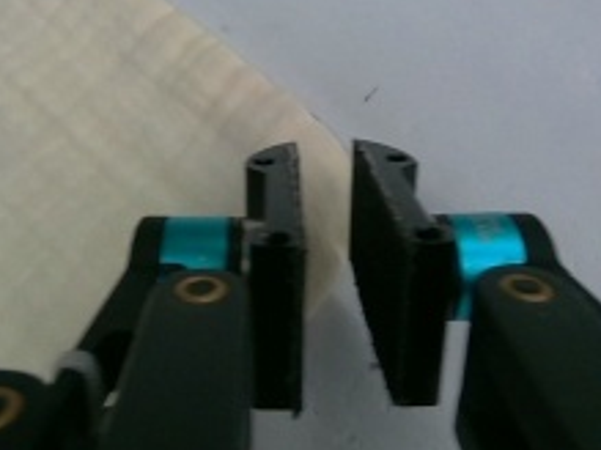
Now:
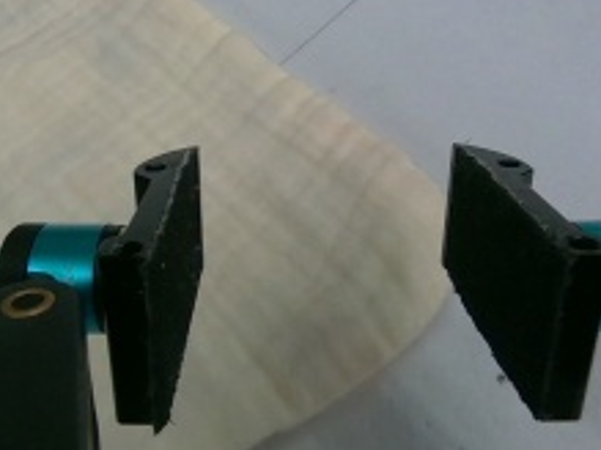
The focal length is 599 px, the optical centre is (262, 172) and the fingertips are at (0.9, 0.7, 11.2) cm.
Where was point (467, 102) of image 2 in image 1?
[373, 45]
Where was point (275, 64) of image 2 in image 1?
out of view
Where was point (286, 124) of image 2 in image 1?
[169, 69]
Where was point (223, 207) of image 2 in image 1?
[94, 166]
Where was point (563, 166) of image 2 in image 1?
[476, 119]
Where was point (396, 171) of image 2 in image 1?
[292, 125]
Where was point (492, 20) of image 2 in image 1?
out of view
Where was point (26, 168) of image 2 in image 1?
out of view
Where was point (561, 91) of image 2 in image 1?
[477, 34]
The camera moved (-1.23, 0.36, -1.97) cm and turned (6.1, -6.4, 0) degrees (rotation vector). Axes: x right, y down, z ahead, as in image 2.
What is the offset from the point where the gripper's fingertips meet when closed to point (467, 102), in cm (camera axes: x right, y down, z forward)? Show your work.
Match in image 1: (373, 45)
Lens distortion: small
Without the rotation = (373, 45) rotated by (-6.1, 6.4, 0) degrees = (442, 108)
Parallax in x = 442 − 467 = -25 px
Pixels from centre = 442 − 262 = 180 px
Depth = (focal length × move right − pixels from centre × move ahead) / parallax = (599 × (-1.23) − 180 × (-1.97)) / (-25) = (-736.77 − (-354.6)) / (-25) = -382.17 / (-25) = 15.3 cm
Right of the camera = (x − centre x) × depth / focal length = (467 − 262) × 15.3 / 599 = 5.2 cm
Down from the camera = (y − centre y) × depth / focal length = (102 − 172) × 15.3 / 599 = -1.8 cm
Offset = (right, down, depth) − fingertips = (5.2, -1.8, 15.3) − (0.9, 0.7, 11.2) = (4.3, -2.5, 4.1) cm
If I closed now, would that point be between the fingertips? no
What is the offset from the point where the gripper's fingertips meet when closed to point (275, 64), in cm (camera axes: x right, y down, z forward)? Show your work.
Match in image 1: out of view, so can't triangulate
Depth ≈ 17.1 cm
Right of the camera = (x − centre x) × depth / focal length = (275 − 262) × 17.1 / 599 = 0.4 cm
Down from the camera = (y − centre y) × depth / focal length = (64 − 172) × 17.1 / 599 = -3.1 cm
Offset = (right, down, depth) − fingertips = (0.4, -3.1, 17.1) − (0.9, 0.7, 11.2) = (-0.5, -3.8, 5.9) cm
If I closed now, would that point be between the fingertips? no
